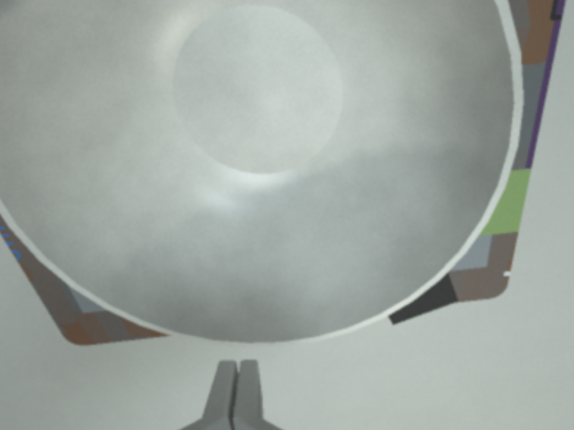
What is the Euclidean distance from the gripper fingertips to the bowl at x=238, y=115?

125 millimeters

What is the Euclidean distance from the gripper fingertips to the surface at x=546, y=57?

189 millimeters

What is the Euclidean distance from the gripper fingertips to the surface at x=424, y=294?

142 millimeters

